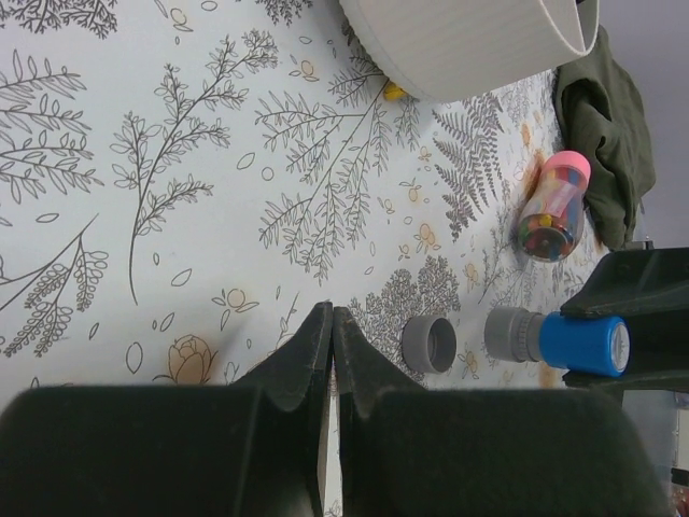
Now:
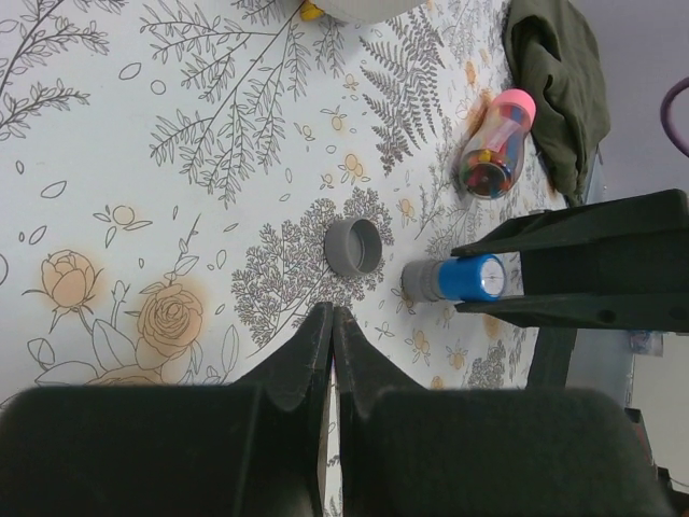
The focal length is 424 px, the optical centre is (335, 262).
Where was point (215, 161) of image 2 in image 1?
[312, 239]
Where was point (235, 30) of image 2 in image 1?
[330, 114]
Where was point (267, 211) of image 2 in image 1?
[354, 285]
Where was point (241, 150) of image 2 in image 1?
[333, 227]
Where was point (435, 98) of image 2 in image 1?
[495, 162]
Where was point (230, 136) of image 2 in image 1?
[325, 214]
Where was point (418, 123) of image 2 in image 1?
[481, 188]
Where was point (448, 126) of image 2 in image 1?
[507, 188]
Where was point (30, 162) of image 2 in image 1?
[164, 253]
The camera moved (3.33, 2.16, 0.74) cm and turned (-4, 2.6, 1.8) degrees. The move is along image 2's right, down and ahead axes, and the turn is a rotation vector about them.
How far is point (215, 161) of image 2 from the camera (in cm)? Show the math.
Match in image 1: (312, 239)
Lens distortion: small
With the camera's turn undone = (312, 239) rotated by (4, -2.6, -1.8) degrees = (291, 210)
Shift in x = 291 - 215 = 76 px
Pixels from centre = 291 - 335 = -44 px
Depth = (focal length * move right - pixels from centre * move ahead) / shift = (424 * 3.33 - (-44) * 0.74) / 76 = (1411.92 - (-32.56)) / 76 = 1444.48 / 76 = 19.0 cm
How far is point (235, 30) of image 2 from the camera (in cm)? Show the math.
Match in image 1: (330, 114)
Lens distortion: small
With the camera's turn undone = (330, 114) rotated by (4, -2.6, -1.8) degrees = (305, 80)
Shift in x = 305 - 235 = 70 px
Pixels from centre = 305 - 335 = -30 px
Depth = (focal length * move right - pixels from centre * move ahead) / shift = (424 * 3.33 - (-30) * 0.74) / 70 = (1411.92 - (-22.2)) / 70 = 1434.12 / 70 = 20.5 cm
